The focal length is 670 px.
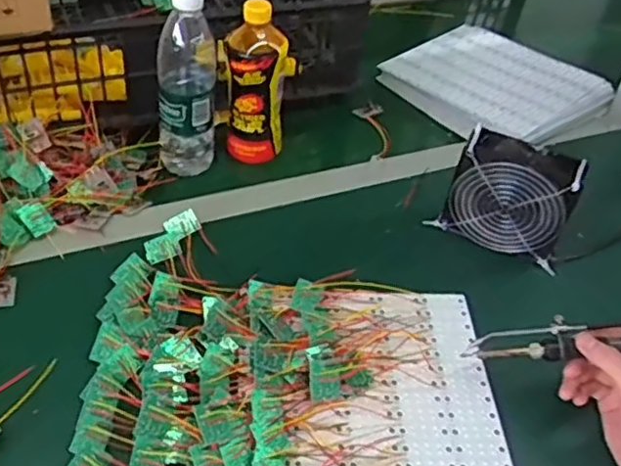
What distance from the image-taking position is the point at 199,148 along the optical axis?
81.6 centimetres

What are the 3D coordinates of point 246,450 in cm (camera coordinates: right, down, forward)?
(-5.2, 17.5, 54.1)

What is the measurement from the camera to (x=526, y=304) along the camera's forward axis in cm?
78.3

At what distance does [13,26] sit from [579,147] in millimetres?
783

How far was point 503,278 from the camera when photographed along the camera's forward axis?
770 millimetres

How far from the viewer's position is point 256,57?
733 millimetres

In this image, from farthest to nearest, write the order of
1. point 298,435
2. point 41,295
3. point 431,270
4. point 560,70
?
1. point 560,70
2. point 431,270
3. point 41,295
4. point 298,435

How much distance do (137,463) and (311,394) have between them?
154mm

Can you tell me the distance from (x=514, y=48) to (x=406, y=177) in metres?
0.36

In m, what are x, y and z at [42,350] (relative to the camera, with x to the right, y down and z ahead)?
(-0.244, 0.107, 0.594)

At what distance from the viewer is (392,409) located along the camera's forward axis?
0.60m

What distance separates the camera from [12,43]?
68.7cm

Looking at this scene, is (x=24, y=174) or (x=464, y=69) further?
(x=464, y=69)

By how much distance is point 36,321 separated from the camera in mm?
616

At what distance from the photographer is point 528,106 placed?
0.95m

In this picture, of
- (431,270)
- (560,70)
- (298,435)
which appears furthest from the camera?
(560,70)

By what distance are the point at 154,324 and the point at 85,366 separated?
71 millimetres

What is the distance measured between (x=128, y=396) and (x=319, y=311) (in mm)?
196

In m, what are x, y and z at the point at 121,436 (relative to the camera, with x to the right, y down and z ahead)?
(-0.154, 0.166, 0.539)

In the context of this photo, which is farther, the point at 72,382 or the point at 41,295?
the point at 41,295

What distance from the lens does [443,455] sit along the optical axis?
579 millimetres

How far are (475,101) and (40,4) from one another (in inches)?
22.74
